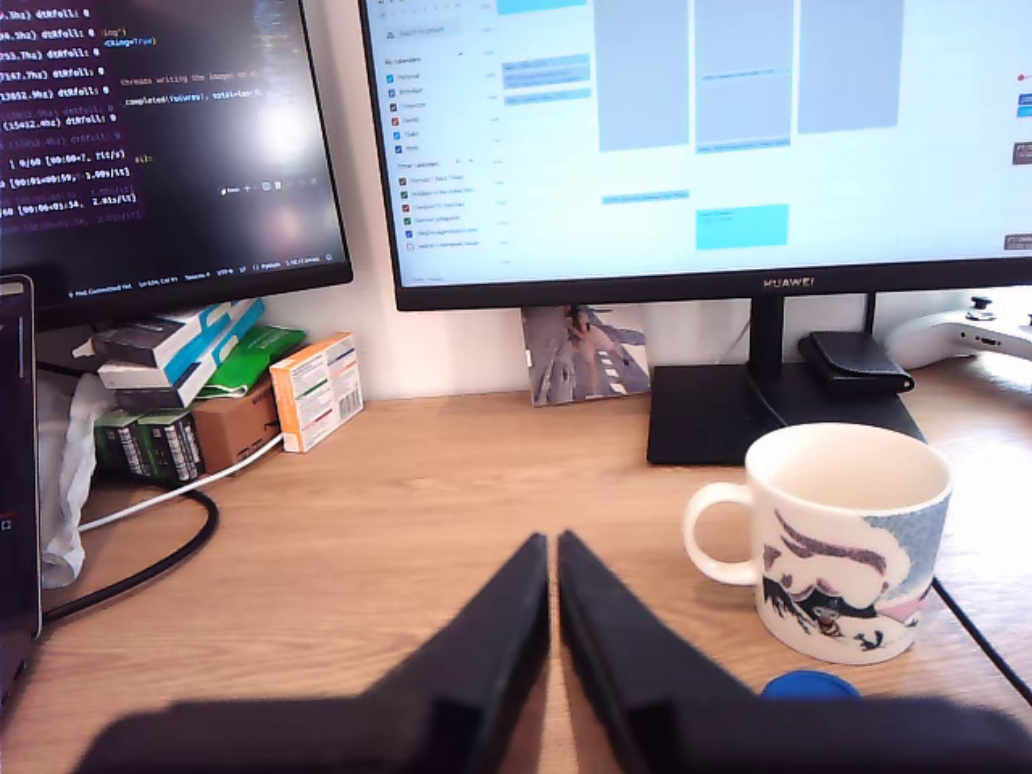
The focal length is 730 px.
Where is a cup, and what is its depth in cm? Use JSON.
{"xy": [839, 542], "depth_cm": 29.7}
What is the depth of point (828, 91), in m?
0.440
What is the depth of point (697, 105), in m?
0.458
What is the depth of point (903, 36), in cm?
42.2
